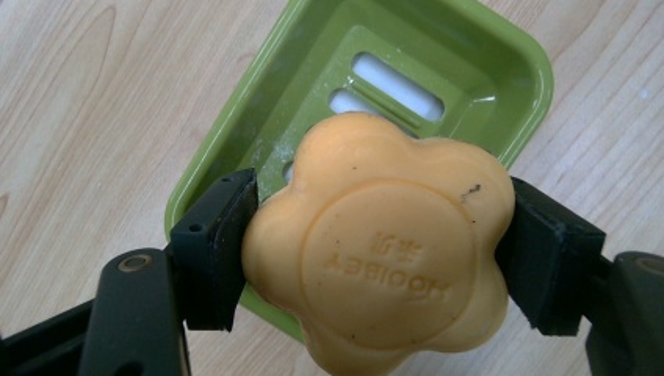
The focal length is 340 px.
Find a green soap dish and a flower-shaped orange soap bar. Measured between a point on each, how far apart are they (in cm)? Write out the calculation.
Green soap dish: at (439, 47), depth ≈ 12.5 cm
Flower-shaped orange soap bar: at (371, 238), depth ≈ 6.0 cm
Gap in the image plane ≈ 6.9 cm
Depth gap = 12.5 - 6.0 = 6.5 cm
Distance = sqrt(gap in the image plane^2 + depth gap^2) = sqrt(6.9^2 + 6.5^2) = 9.5 cm
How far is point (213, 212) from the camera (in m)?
0.07
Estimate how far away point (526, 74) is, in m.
0.11
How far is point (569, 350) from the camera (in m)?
0.15
